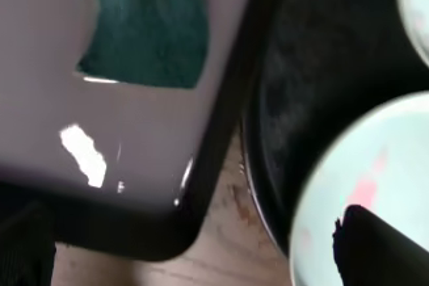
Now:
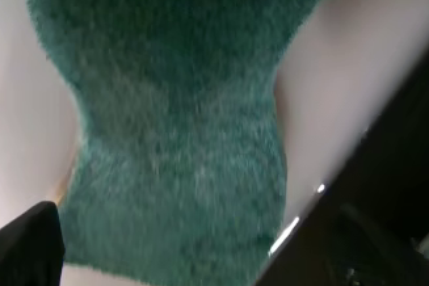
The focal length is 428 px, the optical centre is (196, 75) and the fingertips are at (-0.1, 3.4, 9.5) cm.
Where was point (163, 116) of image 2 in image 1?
out of view
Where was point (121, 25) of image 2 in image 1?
out of view
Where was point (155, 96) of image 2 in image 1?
out of view
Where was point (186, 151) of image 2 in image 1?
out of view
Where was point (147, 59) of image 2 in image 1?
out of view
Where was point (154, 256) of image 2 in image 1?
[143, 61]
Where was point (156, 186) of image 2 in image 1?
[139, 13]
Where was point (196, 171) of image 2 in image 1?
[157, 0]
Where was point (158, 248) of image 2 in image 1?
[144, 55]
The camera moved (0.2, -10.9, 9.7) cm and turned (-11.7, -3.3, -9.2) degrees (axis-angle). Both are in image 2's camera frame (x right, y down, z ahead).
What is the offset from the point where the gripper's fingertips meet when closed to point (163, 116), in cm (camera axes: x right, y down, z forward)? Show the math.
Same point in image 1: out of view, so can't triangulate
Estimated depth: about 10.3 cm
Right of the camera = (x - centre x) * depth / focal length = (163 - 196) * 10.3 / 428 = -0.8 cm
Down from the camera = (y - centre y) * depth / focal length = (116 - 75) * 10.3 / 428 = 1.0 cm
Offset = (right, down, depth) - fingertips = (-0.8, 1.0, 10.3) - (-0.1, 3.4, 9.5) = (-0.7, -2.4, 0.8) cm
Between the fingers? no
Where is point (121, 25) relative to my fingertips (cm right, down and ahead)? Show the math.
Same point in image 1: out of view, so can't triangulate
Estimated depth: about 9.4 cm
Right of the camera = (x - centre x) * depth / focal length = (121 - 196) * 9.4 / 428 = -1.6 cm
Down from the camera = (y - centre y) * depth / focal length = (25 - 75) * 9.4 / 428 = -1.1 cm
Offset = (right, down, depth) - fingertips = (-1.6, -1.1, 9.4) - (-0.1, 3.4, 9.5) = (-1.5, -4.5, -0.1) cm
Between the fingers? no
